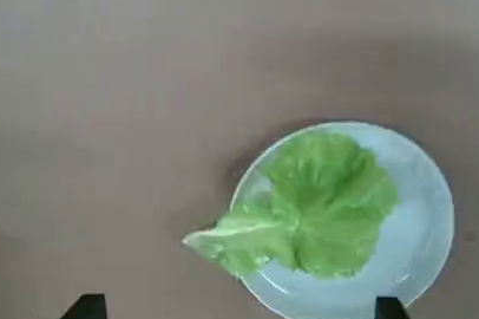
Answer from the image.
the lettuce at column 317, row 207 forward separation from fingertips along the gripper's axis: 21 cm
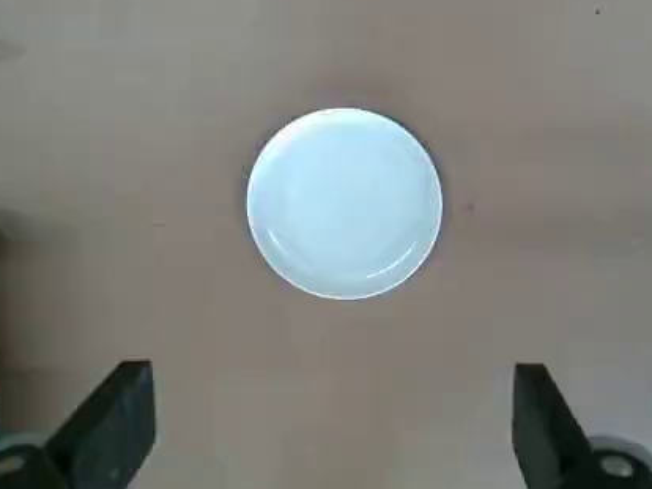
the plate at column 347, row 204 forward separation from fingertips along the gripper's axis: 43 cm
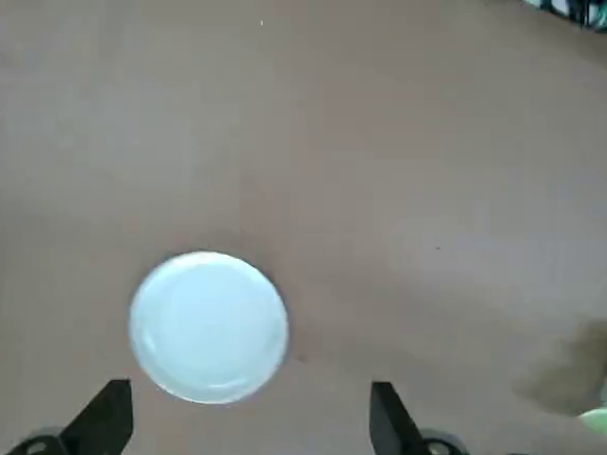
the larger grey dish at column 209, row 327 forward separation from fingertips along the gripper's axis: 33 cm
